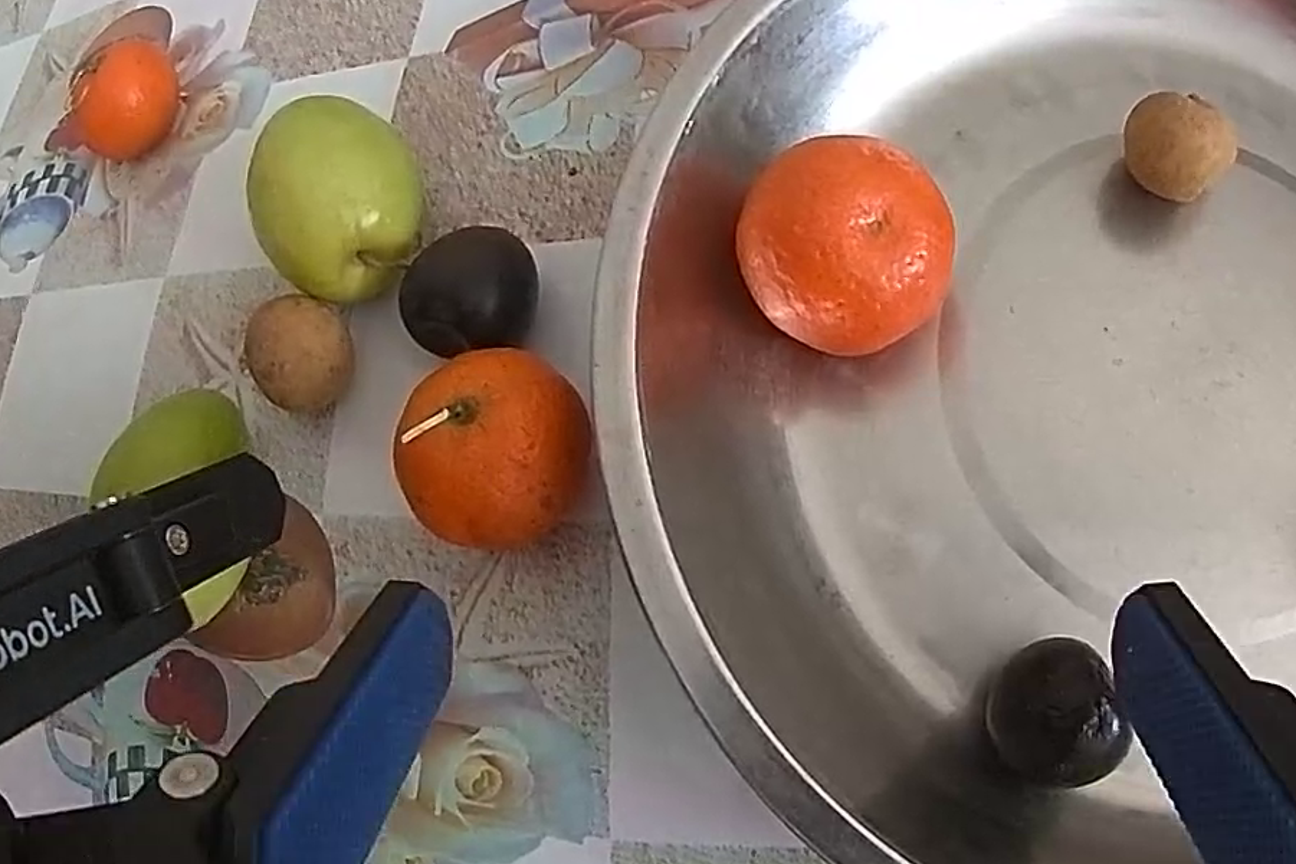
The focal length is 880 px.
After mirroring the image top-to-bottom, is the tangerine near 847,235 on the right or left side?
right

Should a rope on the tangerine near 847,235 be pulled rightwards to centre it in the frame?
no

